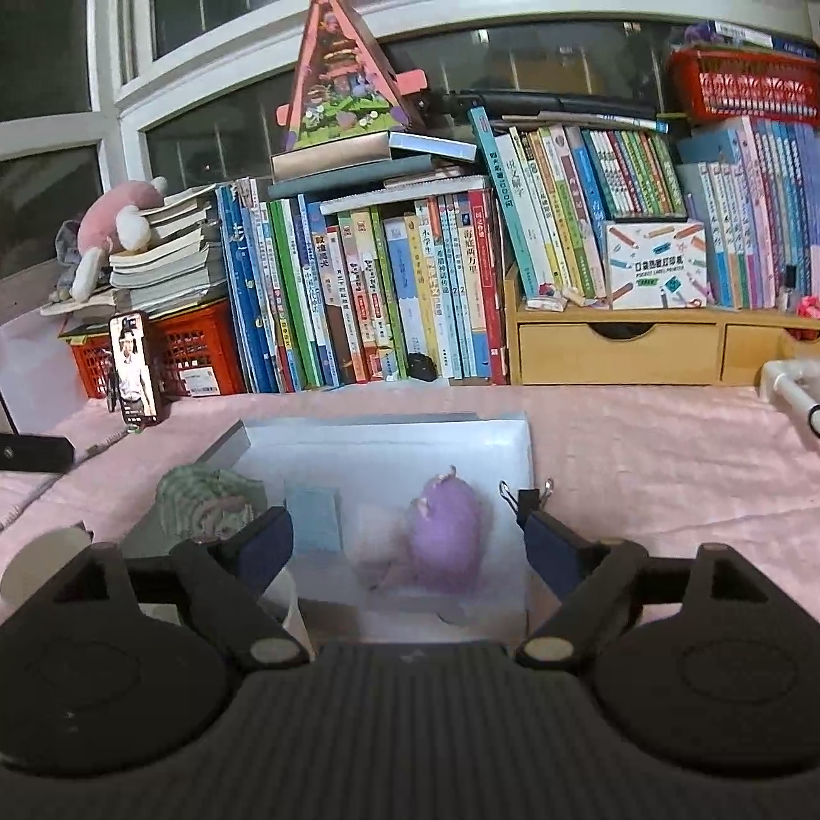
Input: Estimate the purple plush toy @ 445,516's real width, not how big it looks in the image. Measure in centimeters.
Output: 4.3 cm
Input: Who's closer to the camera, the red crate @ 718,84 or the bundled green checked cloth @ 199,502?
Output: the bundled green checked cloth
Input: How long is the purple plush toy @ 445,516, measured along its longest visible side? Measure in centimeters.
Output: 7.1 cm
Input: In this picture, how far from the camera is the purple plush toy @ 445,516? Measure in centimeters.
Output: 26.4 cm
